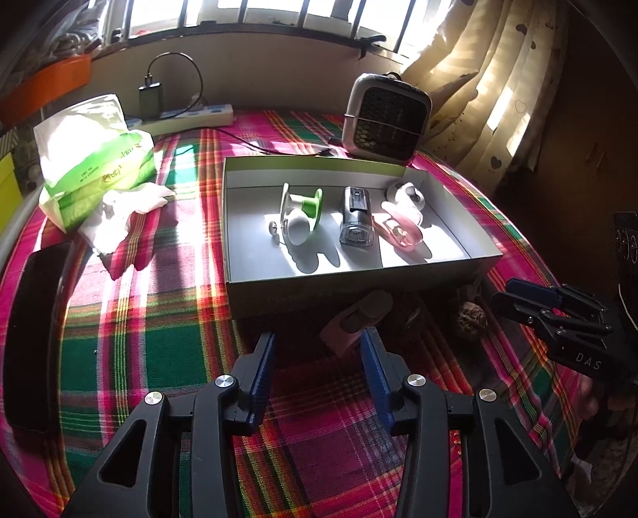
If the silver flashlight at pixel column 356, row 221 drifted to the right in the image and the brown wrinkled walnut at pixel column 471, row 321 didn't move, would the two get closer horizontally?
yes
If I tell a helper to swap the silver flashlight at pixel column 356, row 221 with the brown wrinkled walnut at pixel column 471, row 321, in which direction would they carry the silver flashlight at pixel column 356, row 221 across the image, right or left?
right
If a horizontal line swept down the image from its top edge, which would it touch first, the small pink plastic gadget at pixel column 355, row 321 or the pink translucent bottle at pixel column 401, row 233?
the pink translucent bottle
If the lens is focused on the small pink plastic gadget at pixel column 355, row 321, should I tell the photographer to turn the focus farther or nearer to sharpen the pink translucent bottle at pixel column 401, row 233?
farther
